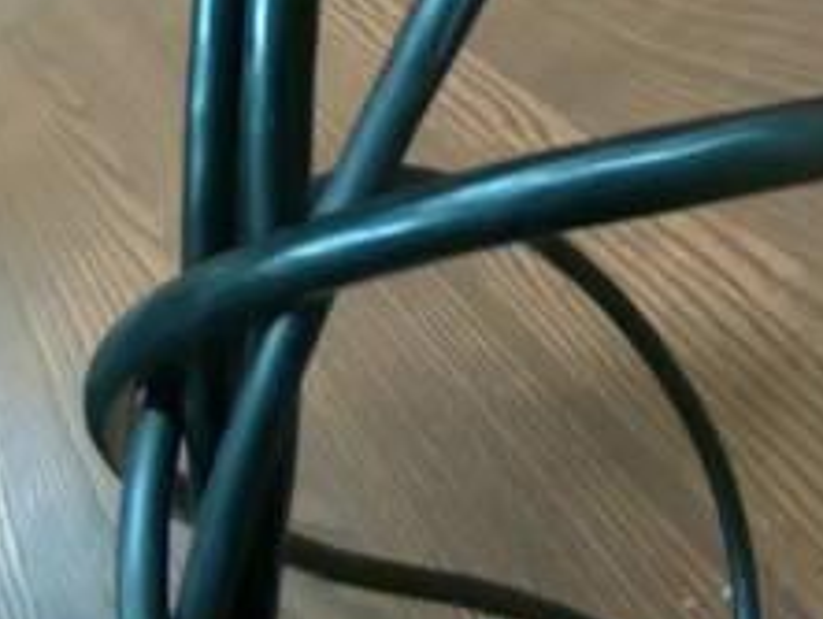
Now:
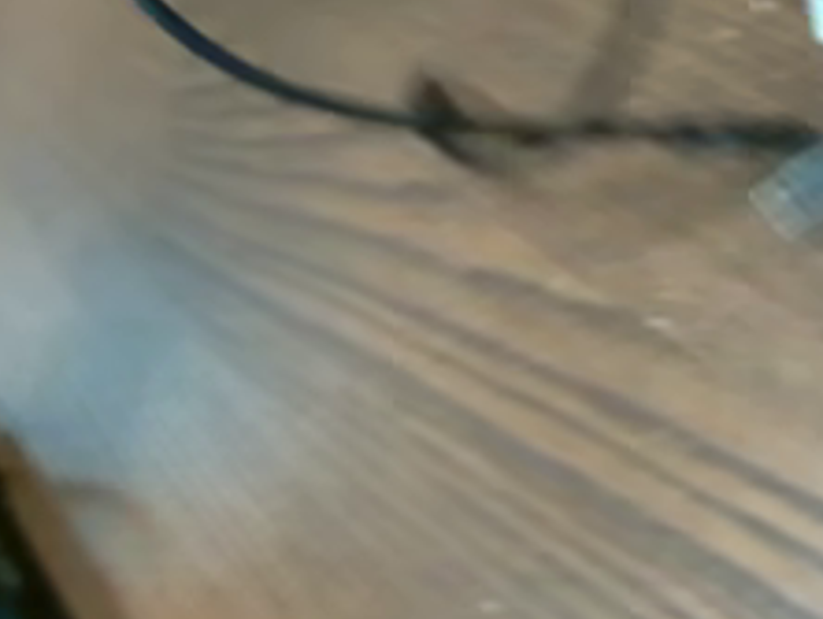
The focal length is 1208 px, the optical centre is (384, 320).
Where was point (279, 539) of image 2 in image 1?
out of view
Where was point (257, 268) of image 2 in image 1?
out of view
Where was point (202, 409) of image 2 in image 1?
out of view
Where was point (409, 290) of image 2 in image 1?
out of view
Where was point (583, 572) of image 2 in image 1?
out of view
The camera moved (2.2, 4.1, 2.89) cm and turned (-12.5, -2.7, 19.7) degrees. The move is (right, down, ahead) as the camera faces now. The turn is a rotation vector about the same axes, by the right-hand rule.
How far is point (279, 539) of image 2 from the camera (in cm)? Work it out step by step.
Match in image 1: out of view, so can't triangulate
Depth: about 36.8 cm
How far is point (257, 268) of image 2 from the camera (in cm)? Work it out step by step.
Match in image 1: out of view, so can't triangulate
Depth: about 40.6 cm
